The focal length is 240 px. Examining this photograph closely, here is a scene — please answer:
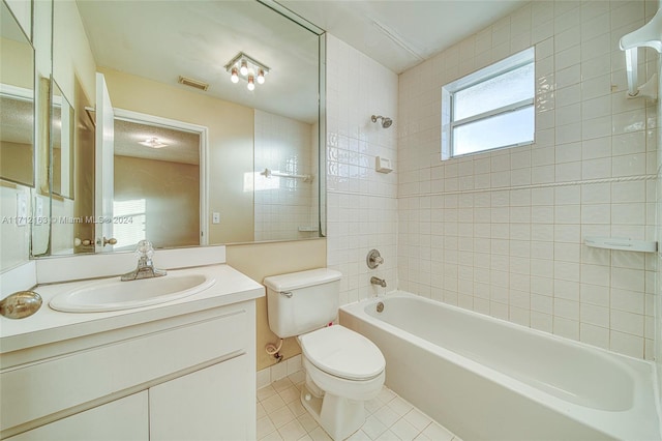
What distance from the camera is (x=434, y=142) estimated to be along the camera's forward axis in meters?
2.00

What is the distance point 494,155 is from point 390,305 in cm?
141

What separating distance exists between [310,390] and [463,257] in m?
1.42

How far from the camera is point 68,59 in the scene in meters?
1.01

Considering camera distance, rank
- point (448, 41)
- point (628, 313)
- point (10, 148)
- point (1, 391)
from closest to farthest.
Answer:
1. point (1, 391)
2. point (10, 148)
3. point (628, 313)
4. point (448, 41)

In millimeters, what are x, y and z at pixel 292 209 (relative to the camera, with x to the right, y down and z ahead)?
(-283, -79, 1729)

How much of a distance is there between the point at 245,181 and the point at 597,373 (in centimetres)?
223

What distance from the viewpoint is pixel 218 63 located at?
1.41 meters

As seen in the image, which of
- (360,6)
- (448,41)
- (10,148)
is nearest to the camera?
(10,148)

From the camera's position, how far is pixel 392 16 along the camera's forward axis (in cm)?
160

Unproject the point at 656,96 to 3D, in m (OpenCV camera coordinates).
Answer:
(1.52, -0.58, 1.11)

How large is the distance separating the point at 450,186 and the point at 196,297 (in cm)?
187

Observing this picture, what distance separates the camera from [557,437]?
2.99 ft

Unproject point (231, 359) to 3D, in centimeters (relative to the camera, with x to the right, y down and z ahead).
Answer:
(-35, 49, 84)

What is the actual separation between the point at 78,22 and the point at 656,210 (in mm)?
2769

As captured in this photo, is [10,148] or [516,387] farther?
[516,387]

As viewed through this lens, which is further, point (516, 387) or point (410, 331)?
point (410, 331)

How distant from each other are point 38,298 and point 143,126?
86 cm

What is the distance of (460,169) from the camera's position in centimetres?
184

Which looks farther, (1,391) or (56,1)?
(56,1)

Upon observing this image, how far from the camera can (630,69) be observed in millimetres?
1047

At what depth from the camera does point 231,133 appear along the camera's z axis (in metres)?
1.47

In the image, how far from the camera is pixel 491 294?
5.53ft
